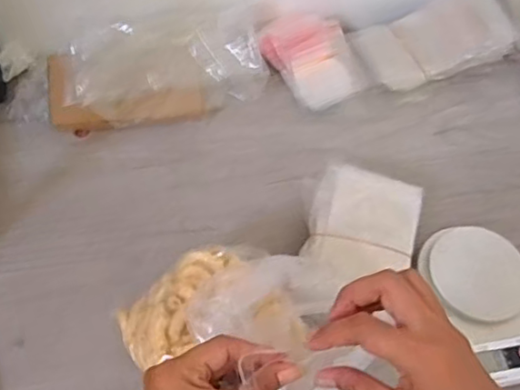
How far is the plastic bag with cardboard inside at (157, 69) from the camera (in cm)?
80.0
